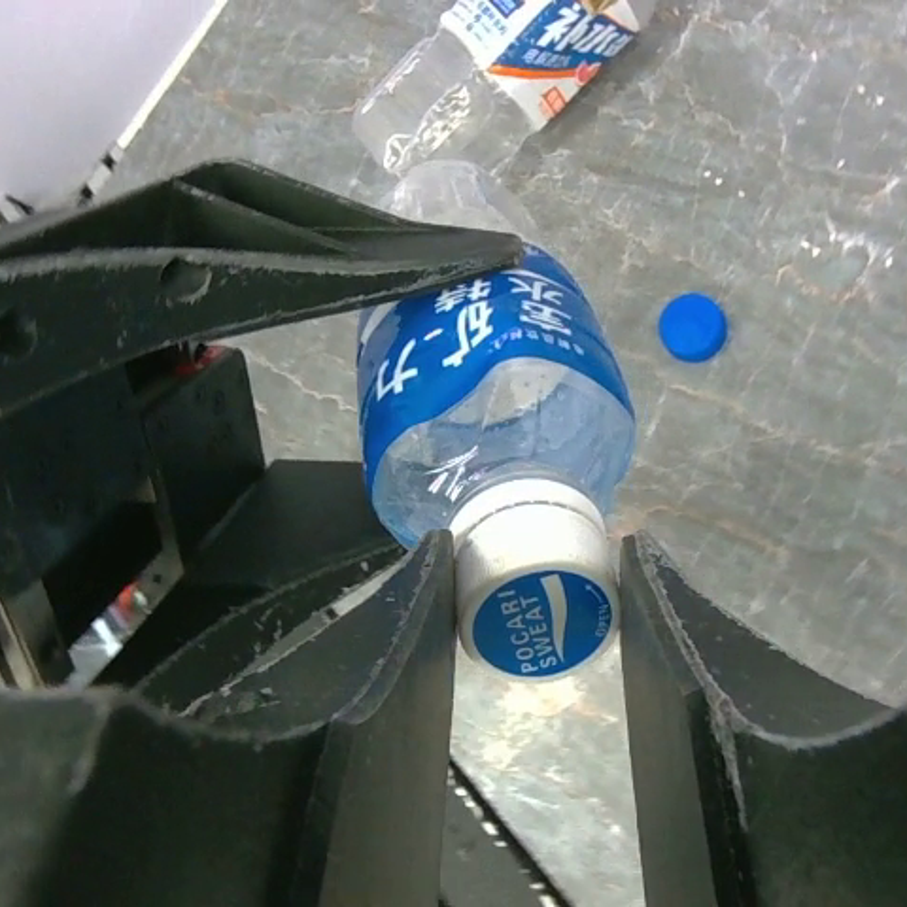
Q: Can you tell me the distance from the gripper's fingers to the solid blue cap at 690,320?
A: The solid blue cap at 690,320 is 0.240 m away.
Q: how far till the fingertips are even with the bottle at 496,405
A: 0.033 m.
